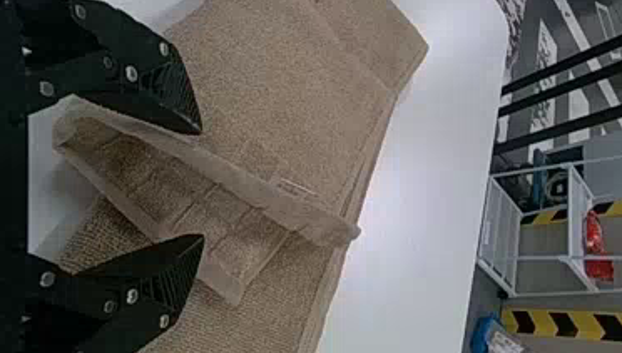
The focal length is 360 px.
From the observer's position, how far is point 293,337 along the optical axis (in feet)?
0.788

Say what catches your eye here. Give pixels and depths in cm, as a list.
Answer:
- towel (265, 191): 21.8 cm

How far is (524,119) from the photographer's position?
267.3cm

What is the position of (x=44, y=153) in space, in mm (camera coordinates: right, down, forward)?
(-137, -12, 194)

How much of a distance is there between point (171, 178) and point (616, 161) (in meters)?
2.495

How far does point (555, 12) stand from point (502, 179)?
300.6 cm

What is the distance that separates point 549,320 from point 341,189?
6.511 feet

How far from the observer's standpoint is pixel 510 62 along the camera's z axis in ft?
9.184

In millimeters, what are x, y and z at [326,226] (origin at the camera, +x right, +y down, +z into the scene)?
(11, 33, 240)

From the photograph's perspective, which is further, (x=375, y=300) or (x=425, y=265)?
(x=425, y=265)

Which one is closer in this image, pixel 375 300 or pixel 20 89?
pixel 20 89

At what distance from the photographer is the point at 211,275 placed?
215mm

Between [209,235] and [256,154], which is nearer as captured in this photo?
[209,235]

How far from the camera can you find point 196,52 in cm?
25.0

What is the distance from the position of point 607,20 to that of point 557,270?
5.229 metres

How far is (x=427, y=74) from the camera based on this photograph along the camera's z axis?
1.471ft

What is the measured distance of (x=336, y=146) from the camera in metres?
0.303

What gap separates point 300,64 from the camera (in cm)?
30.0
